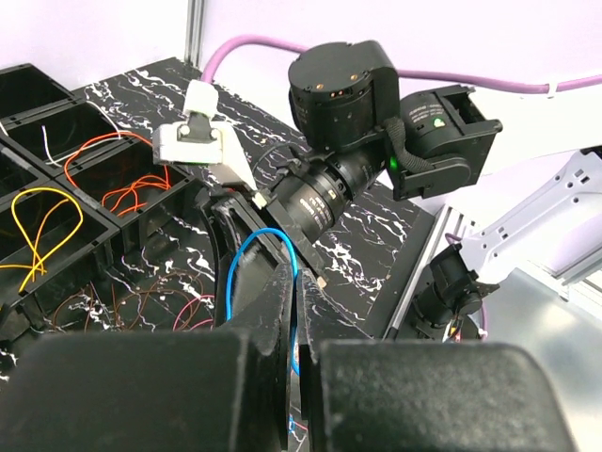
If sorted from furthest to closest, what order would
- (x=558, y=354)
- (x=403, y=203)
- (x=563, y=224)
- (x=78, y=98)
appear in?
(x=403, y=203) > (x=78, y=98) > (x=563, y=224) > (x=558, y=354)

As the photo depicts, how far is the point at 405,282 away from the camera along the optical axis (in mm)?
659

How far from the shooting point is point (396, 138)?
267 mm

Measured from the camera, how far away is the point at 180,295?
1.682ft

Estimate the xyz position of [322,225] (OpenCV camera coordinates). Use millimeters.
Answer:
(15, -3, 275)

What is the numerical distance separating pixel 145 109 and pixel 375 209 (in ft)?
1.685

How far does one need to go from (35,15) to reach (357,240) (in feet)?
2.139

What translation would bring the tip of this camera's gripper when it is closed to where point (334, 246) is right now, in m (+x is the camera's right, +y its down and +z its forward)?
(0.059, 0.011, 0.510)

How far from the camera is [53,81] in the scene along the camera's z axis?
0.645m

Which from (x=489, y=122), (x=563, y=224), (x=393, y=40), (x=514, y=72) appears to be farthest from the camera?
(x=393, y=40)

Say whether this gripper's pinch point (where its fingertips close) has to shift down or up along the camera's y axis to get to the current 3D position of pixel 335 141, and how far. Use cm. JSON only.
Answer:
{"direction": "up", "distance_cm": 8.1}

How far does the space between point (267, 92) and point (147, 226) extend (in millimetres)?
511

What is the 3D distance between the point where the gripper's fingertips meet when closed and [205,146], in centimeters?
12.6

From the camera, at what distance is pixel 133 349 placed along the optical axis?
3.3 cm

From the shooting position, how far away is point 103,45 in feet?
2.363

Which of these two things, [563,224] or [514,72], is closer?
[563,224]

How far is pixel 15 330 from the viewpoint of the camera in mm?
403

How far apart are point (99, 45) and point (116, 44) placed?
41 millimetres

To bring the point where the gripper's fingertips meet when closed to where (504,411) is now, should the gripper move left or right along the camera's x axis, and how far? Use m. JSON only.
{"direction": "right", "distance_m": 0.019}

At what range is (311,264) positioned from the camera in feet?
0.846

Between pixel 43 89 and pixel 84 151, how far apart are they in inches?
7.34

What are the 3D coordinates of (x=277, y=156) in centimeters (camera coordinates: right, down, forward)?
(-5.3, -15.3, 77.1)

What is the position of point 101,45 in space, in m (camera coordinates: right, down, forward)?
(-0.396, -0.362, 0.714)

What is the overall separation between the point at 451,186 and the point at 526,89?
0.105 m

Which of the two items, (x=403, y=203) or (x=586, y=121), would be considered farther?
(x=403, y=203)

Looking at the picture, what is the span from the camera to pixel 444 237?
76.5 centimetres

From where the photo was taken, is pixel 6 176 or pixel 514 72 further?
pixel 514 72
